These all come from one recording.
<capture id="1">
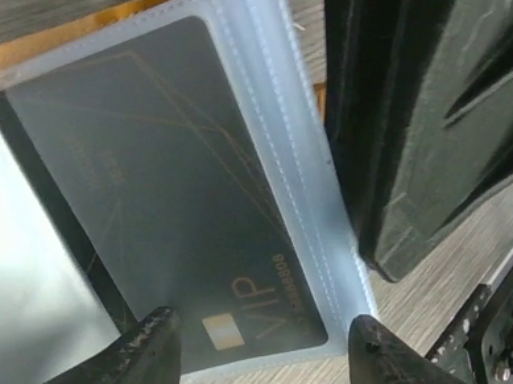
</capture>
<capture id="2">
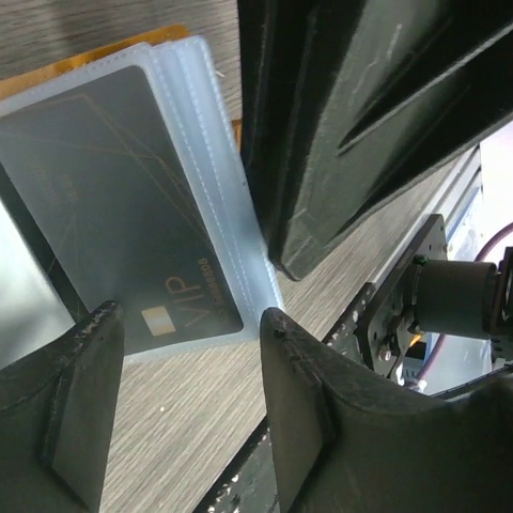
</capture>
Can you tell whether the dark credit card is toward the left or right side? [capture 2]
Left
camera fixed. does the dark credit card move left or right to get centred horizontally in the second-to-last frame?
Right
